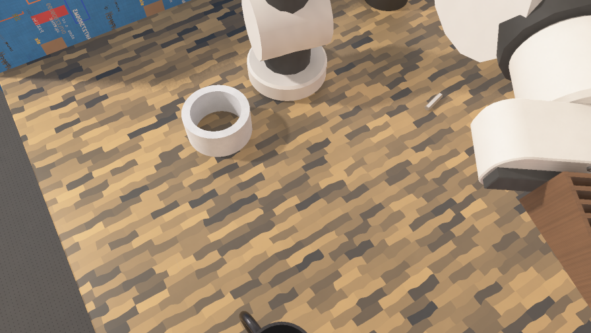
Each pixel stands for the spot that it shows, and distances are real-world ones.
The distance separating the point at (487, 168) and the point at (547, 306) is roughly 42.9 centimetres.
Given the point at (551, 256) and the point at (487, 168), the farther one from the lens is the point at (551, 256).
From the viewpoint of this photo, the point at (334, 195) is 64.2 centimetres away.
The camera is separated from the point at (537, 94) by 25.0 centimetres.
